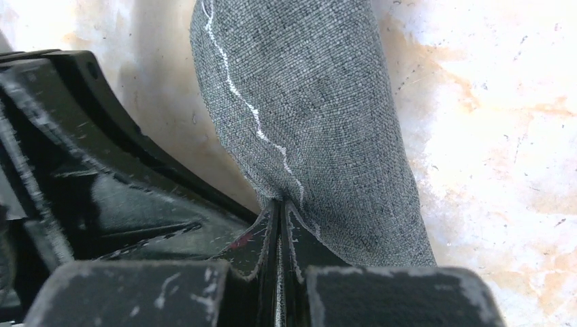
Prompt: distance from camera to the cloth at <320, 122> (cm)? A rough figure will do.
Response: 11 cm.

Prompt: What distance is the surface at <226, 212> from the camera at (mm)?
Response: 138 mm.

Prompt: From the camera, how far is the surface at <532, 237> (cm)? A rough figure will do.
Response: 13 cm.

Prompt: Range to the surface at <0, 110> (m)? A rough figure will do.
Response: 0.08 m.

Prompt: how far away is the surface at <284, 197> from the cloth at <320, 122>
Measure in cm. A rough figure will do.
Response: 4 cm.

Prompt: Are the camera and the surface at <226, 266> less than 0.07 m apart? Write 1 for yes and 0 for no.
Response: 1

